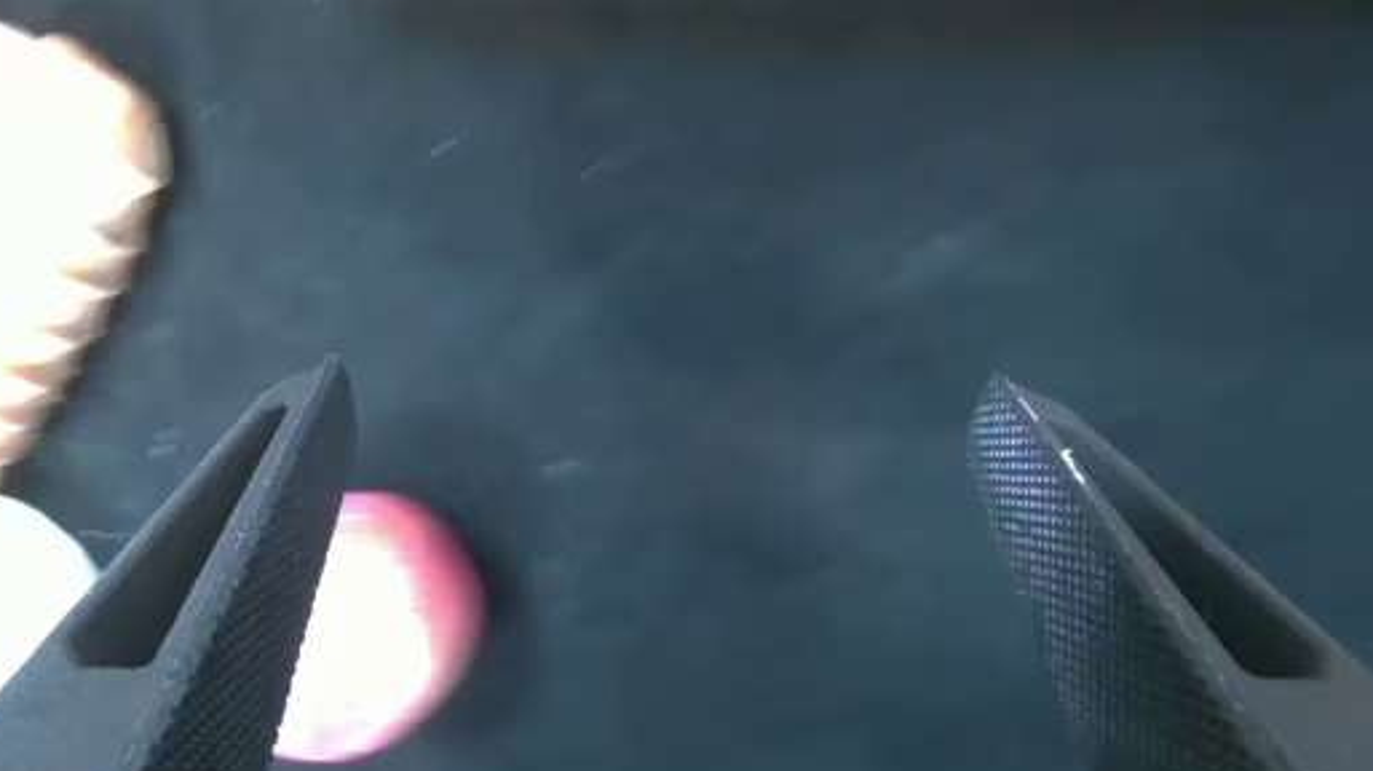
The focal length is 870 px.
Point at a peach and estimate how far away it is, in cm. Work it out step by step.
Location: (376, 619)
Endpoints: (358, 760), (428, 510)
Apparent span = sqrt((428 - 358)**2 + (760 - 510)**2) = 260 px
Real span ~ 7.1 cm
Distance = focal length * real span / apparent span = 870 * 7.1 / 260 = 23.8 cm
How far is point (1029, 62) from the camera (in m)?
0.22
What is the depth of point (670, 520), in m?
0.26
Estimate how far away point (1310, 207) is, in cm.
21.8
